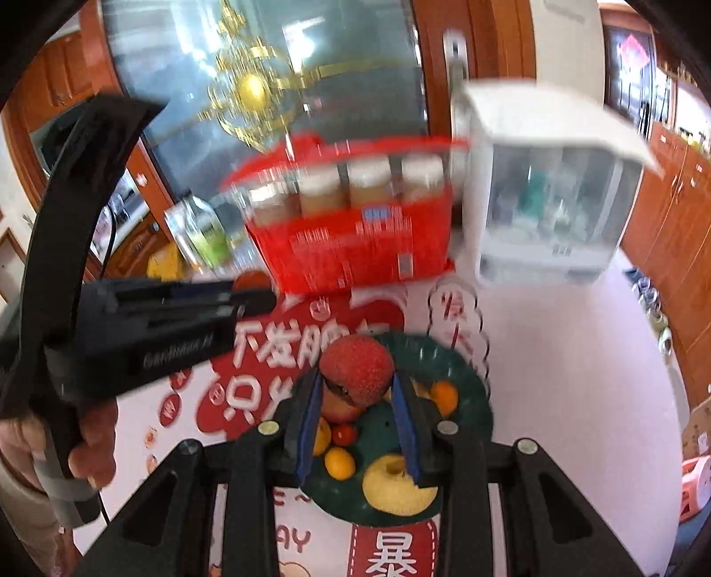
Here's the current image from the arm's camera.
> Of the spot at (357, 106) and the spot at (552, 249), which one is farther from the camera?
The spot at (357, 106).
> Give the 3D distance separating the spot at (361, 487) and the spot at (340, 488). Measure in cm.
Approx. 2.2 cm.
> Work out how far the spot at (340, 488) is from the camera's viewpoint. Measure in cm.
Approx. 24.7 cm.
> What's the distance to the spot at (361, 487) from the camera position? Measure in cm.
Approx. 24.5 cm.
